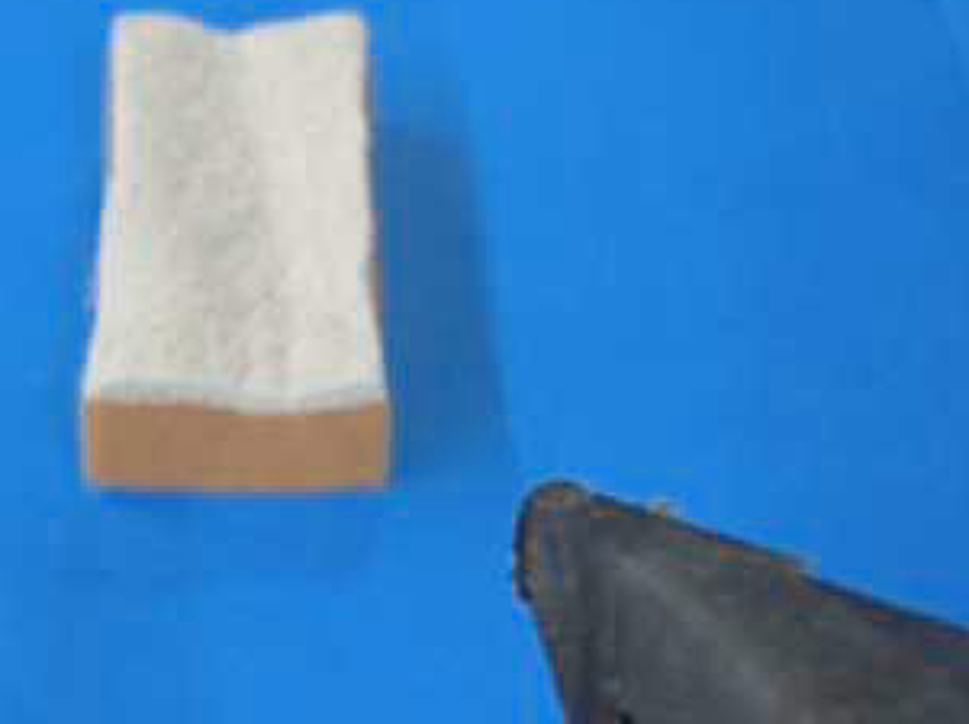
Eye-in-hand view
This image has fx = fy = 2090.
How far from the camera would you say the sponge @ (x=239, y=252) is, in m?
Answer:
0.407
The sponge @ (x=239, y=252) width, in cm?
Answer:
5.3
